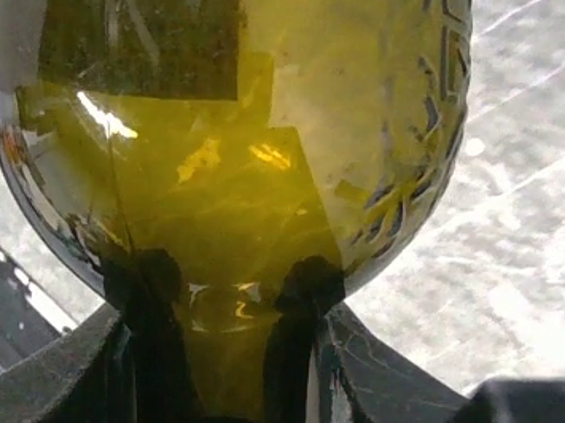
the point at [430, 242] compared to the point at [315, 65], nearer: point at [315, 65]
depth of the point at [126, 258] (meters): 0.10
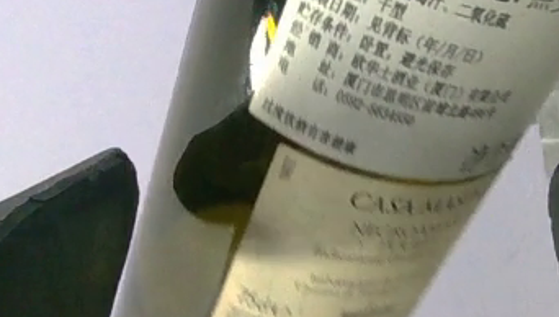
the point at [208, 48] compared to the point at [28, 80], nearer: point at [208, 48]
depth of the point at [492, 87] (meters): 0.11
